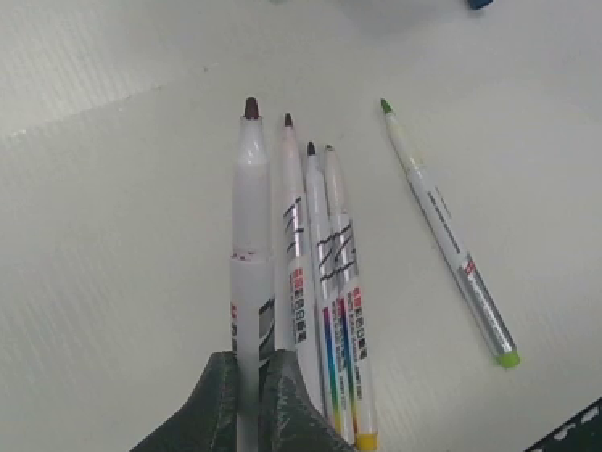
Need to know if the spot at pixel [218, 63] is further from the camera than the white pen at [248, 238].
yes

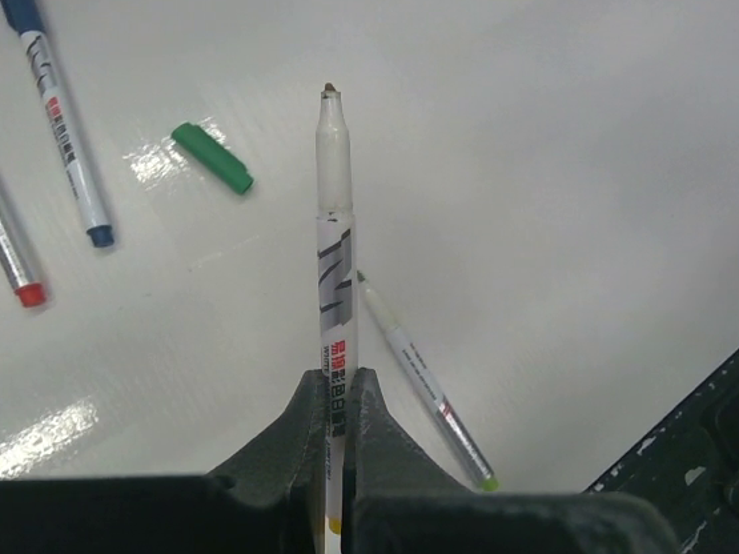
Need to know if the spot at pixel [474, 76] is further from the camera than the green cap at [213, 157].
yes

